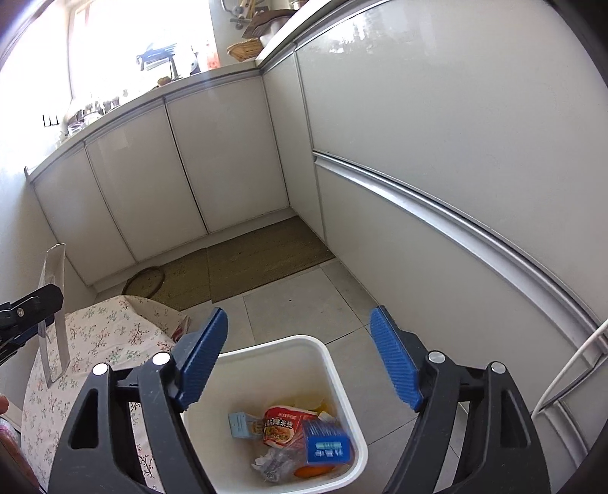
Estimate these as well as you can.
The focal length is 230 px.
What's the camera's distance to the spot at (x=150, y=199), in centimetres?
82.8

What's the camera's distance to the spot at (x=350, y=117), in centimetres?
38.0

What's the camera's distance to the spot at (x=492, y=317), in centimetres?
21.7

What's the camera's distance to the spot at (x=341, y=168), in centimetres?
49.5

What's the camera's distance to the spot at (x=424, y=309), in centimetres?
37.0

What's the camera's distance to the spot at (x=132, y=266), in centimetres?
95.5

